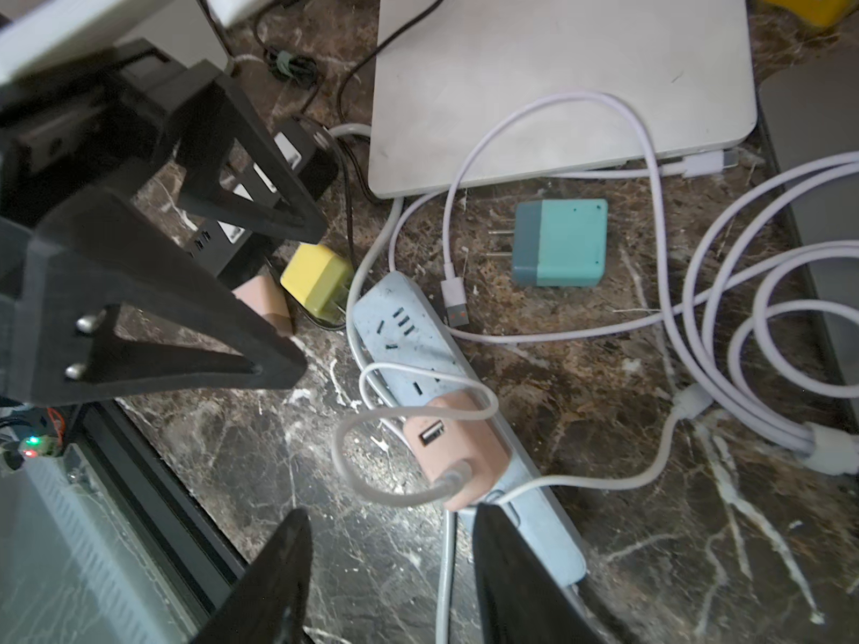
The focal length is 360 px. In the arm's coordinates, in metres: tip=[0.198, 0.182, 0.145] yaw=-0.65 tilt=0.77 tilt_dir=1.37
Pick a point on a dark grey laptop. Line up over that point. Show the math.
Dark grey laptop: at (805, 97)
Going straight down, the gripper lands at: (441, 491)
Error right in the image ≈ 0.161 m
Error up in the image ≈ 0.165 m
Image right, in the arm's axes = (cos(yaw), sin(yaw)) = (cos(-0.65), sin(-0.65)) = (0.796, -0.605)
Image up, in the arm's axes = (-sin(yaw), cos(yaw)) = (0.605, 0.796)
Move = error right × image right + error up × image up = 0.161 × (0.796, -0.605) + 0.165 × (0.605, 0.796) = (0.228, 0.034) m
Target = tip + move = (0.198, 0.182) + (0.228, 0.034) = (0.426, 0.216) m
Distance to move = √(0.228² + 0.034²) = 0.231 m
Lined up before moving (within 0.02 m)? 0.231 ≥ 0.02, so no
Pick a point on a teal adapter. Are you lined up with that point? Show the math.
Teal adapter: at (558, 226)
Going straight down, the gripper lands at: (441, 491)
Error right in the image ≈ 0.050 m
Error up in the image ≈ 0.117 m
Image right, in the arm's axes = (cos(yaw), sin(yaw)) = (cos(-0.65), sin(-0.65)) = (0.796, -0.605)
Image up, in the arm's axes = (-sin(yaw), cos(yaw)) = (0.605, 0.796)
Move = error right × image right + error up × image up = 0.050 × (0.796, -0.605) + 0.117 × (0.605, 0.796) = (0.111, 0.063) m
Target = tip + move = (0.198, 0.182) + (0.111, 0.063) = (0.309, 0.245) m
Distance to move = √(0.111² + 0.063²) = 0.128 m
Lined up (within 0.02 m)? 0.128 ≥ 0.02, so no
